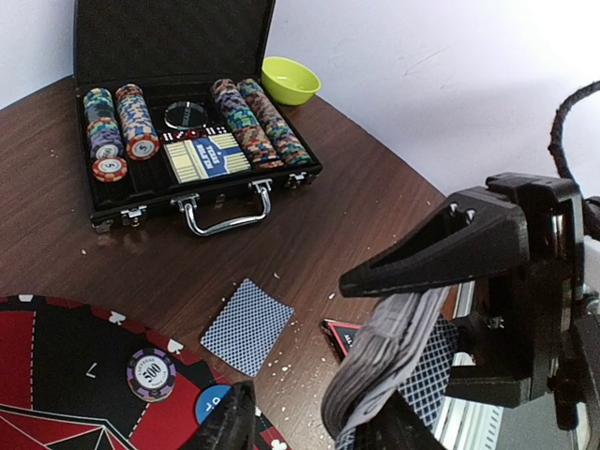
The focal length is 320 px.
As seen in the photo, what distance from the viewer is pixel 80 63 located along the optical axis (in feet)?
0.953

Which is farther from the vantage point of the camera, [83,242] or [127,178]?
[127,178]

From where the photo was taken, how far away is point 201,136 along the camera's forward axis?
375 millimetres

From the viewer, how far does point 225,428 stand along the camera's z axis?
0.215ft

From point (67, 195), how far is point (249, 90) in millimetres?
296

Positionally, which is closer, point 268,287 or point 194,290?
point 194,290

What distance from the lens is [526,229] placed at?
0.300 feet

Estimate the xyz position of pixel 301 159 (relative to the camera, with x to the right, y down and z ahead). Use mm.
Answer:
(-10, -96, 402)

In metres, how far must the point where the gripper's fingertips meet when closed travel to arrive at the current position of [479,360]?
0.091

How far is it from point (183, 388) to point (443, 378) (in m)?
0.217

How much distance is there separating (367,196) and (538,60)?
412 millimetres

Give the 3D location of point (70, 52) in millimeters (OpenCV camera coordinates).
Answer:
(-363, -277, 330)

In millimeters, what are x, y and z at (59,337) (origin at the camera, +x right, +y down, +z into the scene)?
(-217, 89, 205)

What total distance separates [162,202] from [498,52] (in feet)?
1.919

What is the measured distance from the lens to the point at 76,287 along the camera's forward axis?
0.778 ft

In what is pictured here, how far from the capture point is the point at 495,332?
139 millimetres

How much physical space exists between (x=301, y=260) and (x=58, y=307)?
266mm

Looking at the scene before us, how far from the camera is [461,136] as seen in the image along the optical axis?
1.829 feet

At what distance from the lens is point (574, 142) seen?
44.0 centimetres

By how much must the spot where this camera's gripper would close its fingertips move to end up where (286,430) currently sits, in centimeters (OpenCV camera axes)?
(-2.2, 13.0, 16.1)

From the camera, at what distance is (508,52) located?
1.381 feet

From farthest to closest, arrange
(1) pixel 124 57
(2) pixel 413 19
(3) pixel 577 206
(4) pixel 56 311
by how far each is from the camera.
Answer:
1. (2) pixel 413 19
2. (1) pixel 124 57
3. (4) pixel 56 311
4. (3) pixel 577 206

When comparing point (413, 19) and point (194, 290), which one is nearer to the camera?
point (194, 290)

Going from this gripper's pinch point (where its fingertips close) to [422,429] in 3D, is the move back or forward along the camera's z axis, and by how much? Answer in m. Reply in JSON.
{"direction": "back", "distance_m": 0.032}

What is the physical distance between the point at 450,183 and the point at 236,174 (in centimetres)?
47.5

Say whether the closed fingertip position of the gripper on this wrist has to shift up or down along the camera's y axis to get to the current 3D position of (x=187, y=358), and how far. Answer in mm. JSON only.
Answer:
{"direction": "down", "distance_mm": 58}

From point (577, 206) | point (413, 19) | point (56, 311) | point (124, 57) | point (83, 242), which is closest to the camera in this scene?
point (577, 206)
